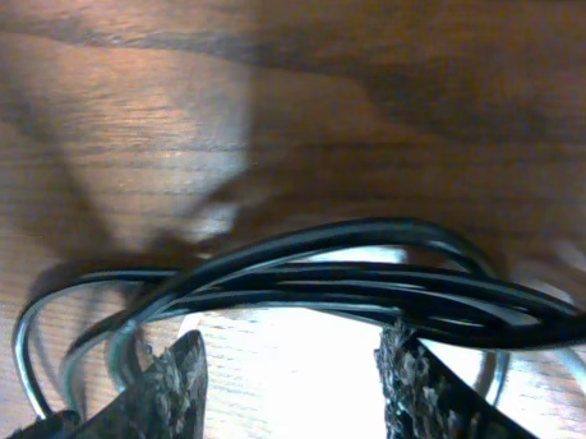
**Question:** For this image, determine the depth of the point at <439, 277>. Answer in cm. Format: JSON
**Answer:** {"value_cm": 7.7}

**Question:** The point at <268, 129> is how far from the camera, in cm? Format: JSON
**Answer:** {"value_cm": 8.1}

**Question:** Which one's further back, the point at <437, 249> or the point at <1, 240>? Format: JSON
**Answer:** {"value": "point at <1, 240>"}

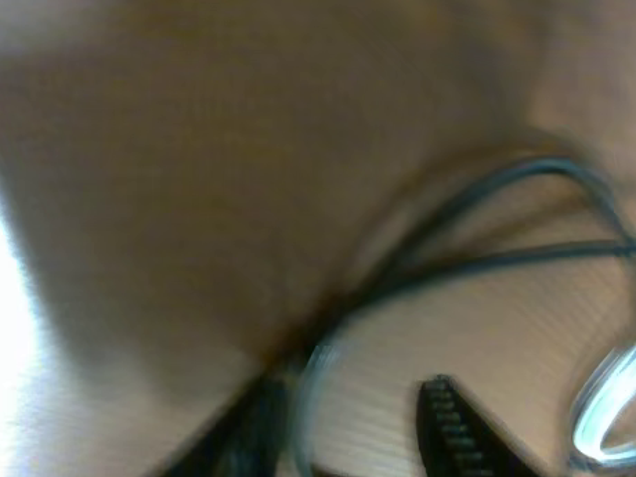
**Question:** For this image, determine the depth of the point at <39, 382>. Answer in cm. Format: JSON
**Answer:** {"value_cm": 9.0}

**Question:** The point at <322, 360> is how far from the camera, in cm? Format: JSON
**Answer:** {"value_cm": 11.2}

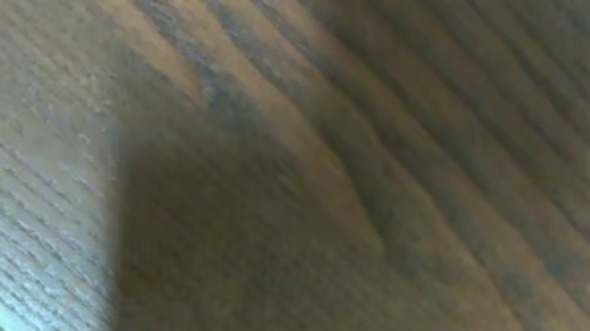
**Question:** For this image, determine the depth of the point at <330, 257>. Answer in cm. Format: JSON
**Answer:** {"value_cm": 16.6}

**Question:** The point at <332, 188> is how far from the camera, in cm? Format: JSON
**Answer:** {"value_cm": 16.7}

